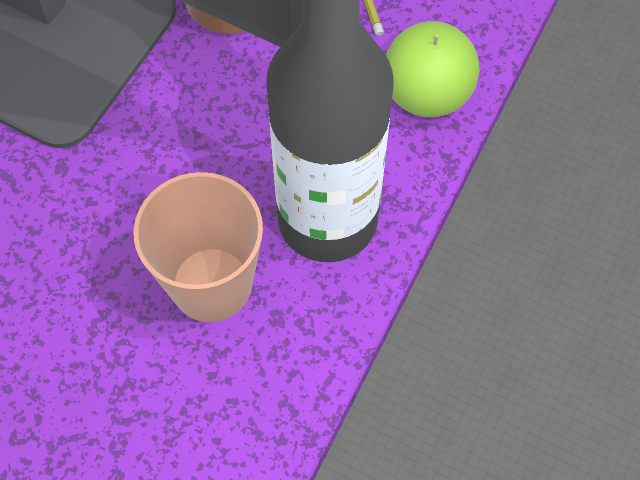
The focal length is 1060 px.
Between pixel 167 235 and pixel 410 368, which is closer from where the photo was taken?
pixel 167 235

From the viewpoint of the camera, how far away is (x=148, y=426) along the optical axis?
0.74 m

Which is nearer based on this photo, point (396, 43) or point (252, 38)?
point (396, 43)

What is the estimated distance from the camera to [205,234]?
0.77m

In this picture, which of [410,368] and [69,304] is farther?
[410,368]

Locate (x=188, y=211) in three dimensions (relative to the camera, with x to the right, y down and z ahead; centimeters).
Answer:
(-9.2, -2.0, 74.2)

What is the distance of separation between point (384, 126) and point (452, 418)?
110.6cm

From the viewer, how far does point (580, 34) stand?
1.99 meters

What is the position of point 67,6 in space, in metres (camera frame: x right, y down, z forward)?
(-0.207, -0.191, 0.872)

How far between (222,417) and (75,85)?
29.4cm

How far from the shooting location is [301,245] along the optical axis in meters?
0.77

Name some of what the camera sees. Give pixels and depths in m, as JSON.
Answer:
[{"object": "cup", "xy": [201, 243], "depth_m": 0.779}]

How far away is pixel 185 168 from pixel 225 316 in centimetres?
13.0

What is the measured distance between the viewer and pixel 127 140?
831mm

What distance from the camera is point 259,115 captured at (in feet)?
2.76

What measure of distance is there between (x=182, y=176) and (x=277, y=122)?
10.2cm

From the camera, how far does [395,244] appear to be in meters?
0.79

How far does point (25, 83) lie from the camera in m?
0.84
